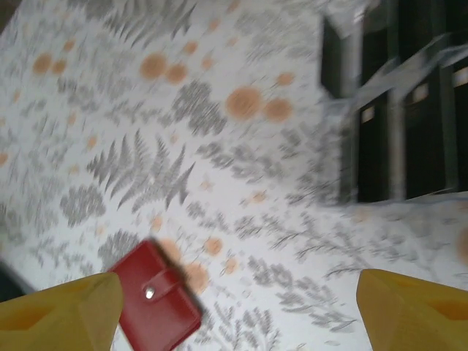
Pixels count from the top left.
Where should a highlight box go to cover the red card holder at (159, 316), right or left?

left

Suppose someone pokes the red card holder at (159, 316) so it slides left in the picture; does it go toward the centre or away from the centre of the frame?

away from the centre

